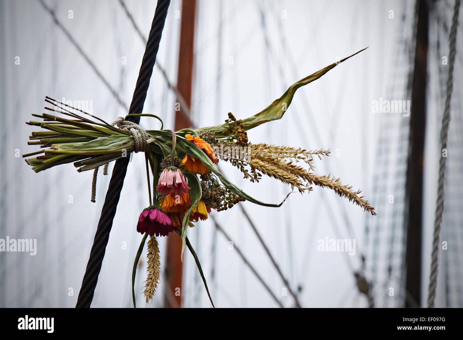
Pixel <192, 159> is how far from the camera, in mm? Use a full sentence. In this image, the depth of pixel <192, 159> is roughly 578 mm.
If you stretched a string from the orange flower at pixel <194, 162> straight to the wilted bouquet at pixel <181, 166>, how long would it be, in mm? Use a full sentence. A straight line from the orange flower at pixel <194, 162> to the wilted bouquet at pixel <181, 166> would be 24 mm long.
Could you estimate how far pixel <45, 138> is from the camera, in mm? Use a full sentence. Pixel <45, 138> is at a depth of 551 mm.
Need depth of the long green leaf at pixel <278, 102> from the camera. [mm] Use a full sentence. Looking through the camera, the long green leaf at pixel <278, 102> is about 609 mm away.
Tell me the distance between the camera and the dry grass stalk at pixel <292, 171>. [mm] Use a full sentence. Along the camera's viewing axis, the dry grass stalk at pixel <292, 171> is 570 mm out.
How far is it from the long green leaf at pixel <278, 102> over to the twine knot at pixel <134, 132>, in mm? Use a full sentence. The twine knot at pixel <134, 132> lies at a distance from the long green leaf at pixel <278, 102> of about 195 mm.
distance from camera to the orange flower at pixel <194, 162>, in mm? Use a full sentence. The z-distance from the camera to the orange flower at pixel <194, 162> is 578 mm.
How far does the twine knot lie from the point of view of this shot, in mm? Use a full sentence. The camera is separated from the twine knot by 583 mm.
